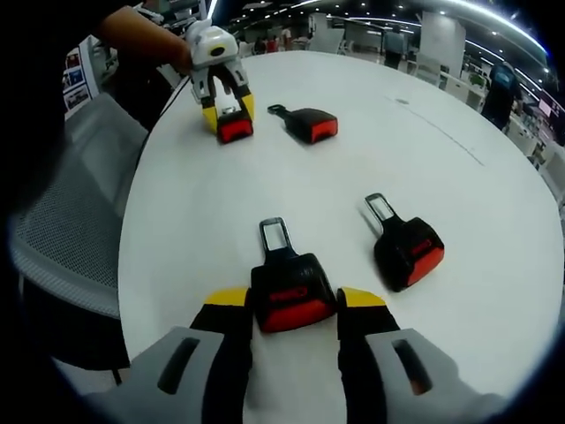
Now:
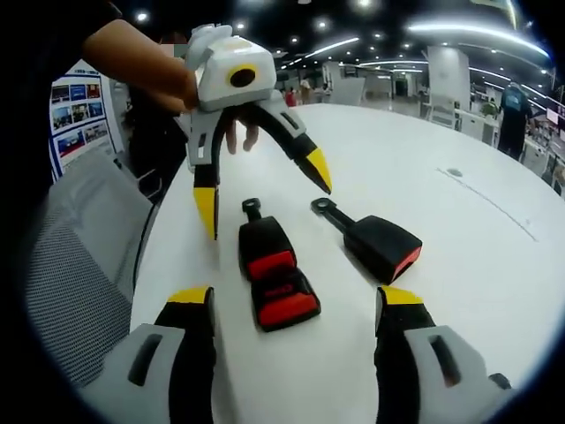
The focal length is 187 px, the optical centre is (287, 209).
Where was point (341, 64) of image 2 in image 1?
[328, 15]
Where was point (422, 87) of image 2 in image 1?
[412, 48]
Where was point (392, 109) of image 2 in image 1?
[379, 62]
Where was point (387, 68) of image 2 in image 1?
[378, 25]
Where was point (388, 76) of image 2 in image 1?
[379, 32]
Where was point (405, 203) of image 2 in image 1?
[344, 111]
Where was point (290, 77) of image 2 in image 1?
[273, 25]
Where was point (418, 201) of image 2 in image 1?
[357, 112]
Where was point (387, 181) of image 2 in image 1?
[334, 99]
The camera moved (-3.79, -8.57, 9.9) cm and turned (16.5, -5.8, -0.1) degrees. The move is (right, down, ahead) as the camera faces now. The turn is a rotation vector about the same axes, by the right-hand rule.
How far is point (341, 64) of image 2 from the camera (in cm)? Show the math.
In image 1: (328, 15)
Lens distortion: too large to triangulate
Estimated depth ≈ 372.9 cm
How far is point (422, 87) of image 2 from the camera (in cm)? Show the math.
In image 1: (412, 48)
Lens distortion: too large to triangulate
Estimated depth ≈ 297.7 cm
